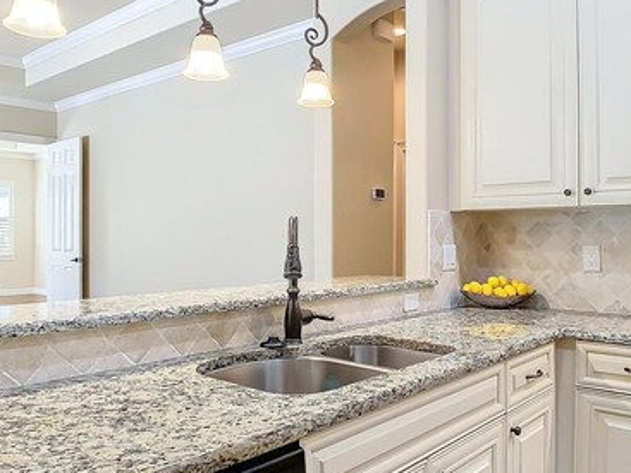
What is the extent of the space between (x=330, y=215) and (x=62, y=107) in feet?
15.1

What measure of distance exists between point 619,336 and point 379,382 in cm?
113

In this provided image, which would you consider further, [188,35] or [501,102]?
[188,35]

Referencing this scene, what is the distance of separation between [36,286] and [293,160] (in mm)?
8241

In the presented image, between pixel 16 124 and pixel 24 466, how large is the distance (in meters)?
6.63

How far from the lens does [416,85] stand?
2.55 m

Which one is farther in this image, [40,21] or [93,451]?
[40,21]

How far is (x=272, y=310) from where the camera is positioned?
1881 mm

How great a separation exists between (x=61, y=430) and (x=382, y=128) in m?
3.28

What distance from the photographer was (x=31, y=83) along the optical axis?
600cm

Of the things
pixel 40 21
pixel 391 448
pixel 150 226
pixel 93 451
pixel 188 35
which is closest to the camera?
pixel 93 451

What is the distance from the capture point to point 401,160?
4402mm

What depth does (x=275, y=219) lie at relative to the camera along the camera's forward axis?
4492 mm

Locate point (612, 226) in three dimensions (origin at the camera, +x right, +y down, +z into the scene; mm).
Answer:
(1296, -44, 2525)

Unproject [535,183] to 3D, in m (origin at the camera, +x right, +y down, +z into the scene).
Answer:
(0.92, -0.22, 2.42)

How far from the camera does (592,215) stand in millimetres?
2584

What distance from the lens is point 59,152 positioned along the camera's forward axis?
6510mm

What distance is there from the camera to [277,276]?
4.53m

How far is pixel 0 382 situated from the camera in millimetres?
1311

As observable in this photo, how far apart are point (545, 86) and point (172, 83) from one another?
3.88 meters

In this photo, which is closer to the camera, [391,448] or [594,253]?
[391,448]

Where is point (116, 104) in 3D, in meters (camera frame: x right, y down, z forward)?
(-2.06, -1.37, 6.08)

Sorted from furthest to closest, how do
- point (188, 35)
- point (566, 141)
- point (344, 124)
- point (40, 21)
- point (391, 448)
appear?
1. point (188, 35)
2. point (344, 124)
3. point (566, 141)
4. point (40, 21)
5. point (391, 448)
